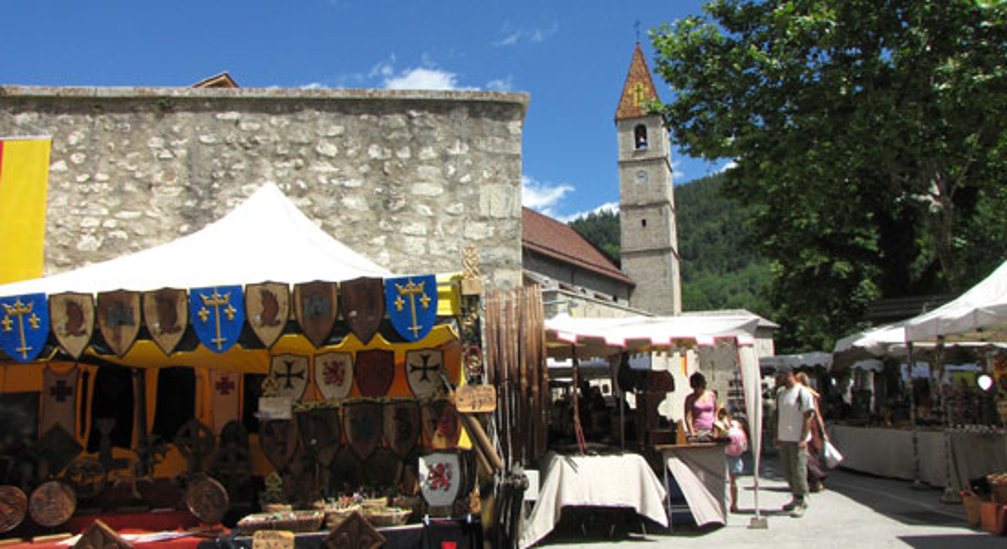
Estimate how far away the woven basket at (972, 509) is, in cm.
690.2
